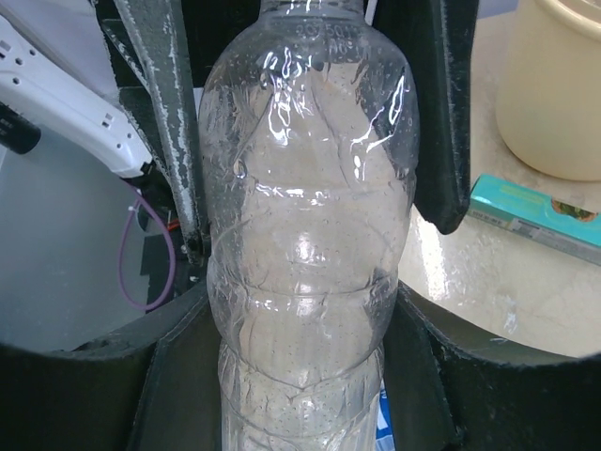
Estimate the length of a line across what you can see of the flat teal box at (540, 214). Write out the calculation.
True size ≈ 5.7 cm
Endpoints: (531, 239), (548, 195)
Size in the image = sqrt((548 - 531)^2 + (239 - 195)^2) = 47 px
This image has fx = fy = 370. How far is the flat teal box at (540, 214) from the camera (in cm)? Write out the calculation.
Depth = focal length * true size / size in the image = 370 * 5.7 / 47 = 44.9 cm
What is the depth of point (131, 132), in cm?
44.6
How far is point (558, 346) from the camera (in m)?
0.41
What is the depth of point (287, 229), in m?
0.08
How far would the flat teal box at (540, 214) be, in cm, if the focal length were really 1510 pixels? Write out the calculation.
Depth = focal length * true size / size in the image = 1510 * 5.7 / 47 = 183.1 cm
